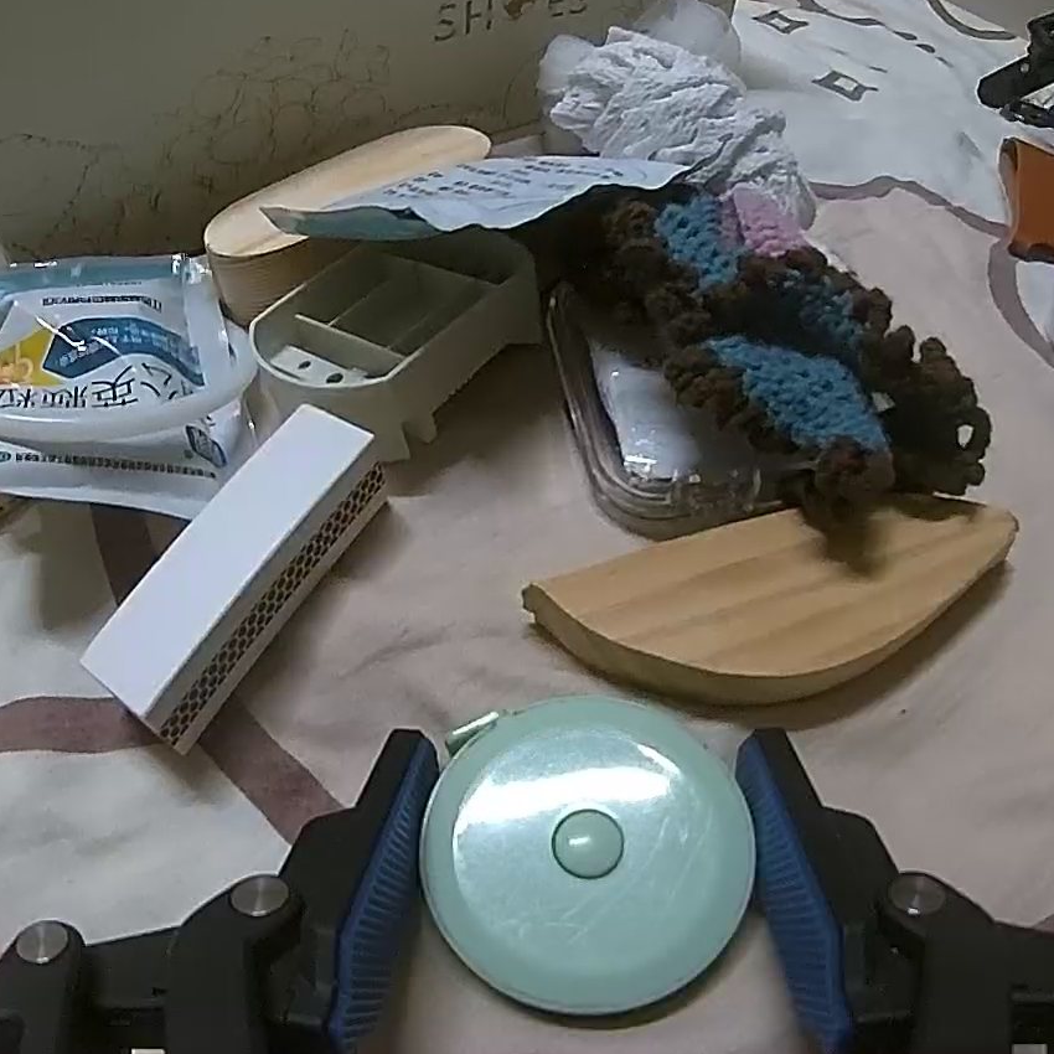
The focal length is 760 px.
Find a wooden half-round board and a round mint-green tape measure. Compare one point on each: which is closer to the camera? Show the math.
Wooden half-round board: pixel (773, 605), depth ≈ 12.6 cm
Round mint-green tape measure: pixel (588, 857), depth ≈ 9.9 cm
Comparison: 9.9 < 12.6
Closer to the camera: round mint-green tape measure
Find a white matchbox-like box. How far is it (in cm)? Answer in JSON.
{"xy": [242, 577], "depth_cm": 11.5}
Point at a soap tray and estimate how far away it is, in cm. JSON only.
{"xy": [389, 326], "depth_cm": 15.4}
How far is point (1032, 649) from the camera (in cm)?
13.6
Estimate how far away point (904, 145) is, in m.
0.264
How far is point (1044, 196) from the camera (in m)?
0.241
